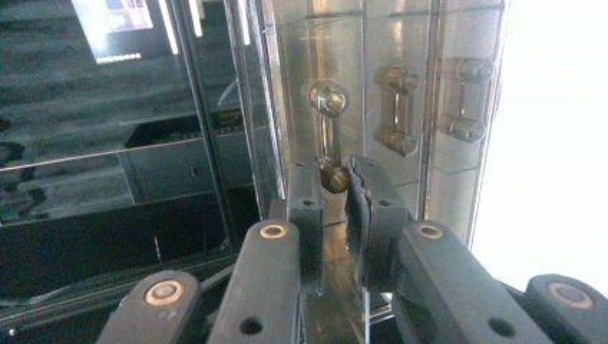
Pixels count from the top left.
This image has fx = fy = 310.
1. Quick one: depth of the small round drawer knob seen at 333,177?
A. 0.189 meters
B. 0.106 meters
B. 0.106 meters
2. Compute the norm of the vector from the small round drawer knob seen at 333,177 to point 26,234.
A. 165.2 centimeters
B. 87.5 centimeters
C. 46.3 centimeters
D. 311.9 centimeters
A. 165.2 centimeters
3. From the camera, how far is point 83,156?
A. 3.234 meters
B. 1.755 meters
B. 1.755 meters
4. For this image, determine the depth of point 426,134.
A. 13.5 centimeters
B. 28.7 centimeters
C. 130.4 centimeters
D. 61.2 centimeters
A. 13.5 centimeters
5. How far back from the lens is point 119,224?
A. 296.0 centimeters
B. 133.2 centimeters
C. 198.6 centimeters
B. 133.2 centimeters
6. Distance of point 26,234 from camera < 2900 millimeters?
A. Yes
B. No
A. Yes
